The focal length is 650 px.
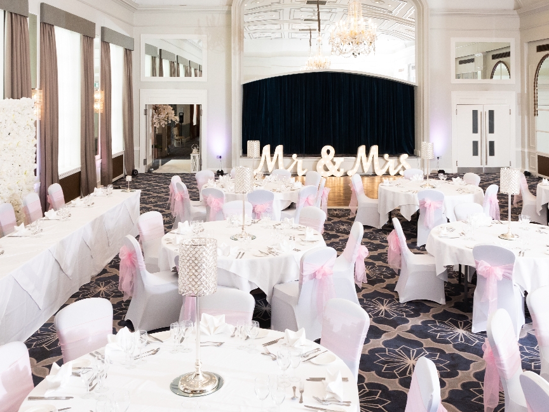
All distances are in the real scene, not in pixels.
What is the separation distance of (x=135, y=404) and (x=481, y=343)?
142 inches

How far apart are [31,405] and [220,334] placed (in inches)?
42.9

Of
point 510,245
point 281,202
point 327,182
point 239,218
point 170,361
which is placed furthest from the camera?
point 327,182

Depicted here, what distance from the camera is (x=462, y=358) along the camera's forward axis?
5122mm

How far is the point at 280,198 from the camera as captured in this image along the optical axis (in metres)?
9.29

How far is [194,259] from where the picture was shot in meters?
2.63

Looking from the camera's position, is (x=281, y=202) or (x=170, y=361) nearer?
(x=170, y=361)

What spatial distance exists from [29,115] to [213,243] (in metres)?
6.98

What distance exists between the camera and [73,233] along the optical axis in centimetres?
667

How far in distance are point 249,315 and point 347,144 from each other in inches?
660

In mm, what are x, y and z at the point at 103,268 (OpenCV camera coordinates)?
(-2035, 749, 7853)

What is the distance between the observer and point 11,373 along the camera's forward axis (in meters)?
3.00

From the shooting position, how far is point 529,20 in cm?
1637

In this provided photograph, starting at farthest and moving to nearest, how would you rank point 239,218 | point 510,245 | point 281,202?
point 281,202, point 239,218, point 510,245

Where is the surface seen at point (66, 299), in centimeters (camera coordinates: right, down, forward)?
(-209, 94, 662)

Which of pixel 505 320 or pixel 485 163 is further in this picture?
pixel 485 163

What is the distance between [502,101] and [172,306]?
1388 centimetres

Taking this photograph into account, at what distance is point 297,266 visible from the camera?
555cm

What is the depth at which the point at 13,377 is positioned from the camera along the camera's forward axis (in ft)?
9.89

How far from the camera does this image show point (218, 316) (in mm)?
3698

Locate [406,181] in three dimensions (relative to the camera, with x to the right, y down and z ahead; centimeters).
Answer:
(208, -38, 1024)

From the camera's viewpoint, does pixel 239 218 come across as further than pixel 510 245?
Yes

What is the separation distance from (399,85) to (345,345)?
16536 millimetres
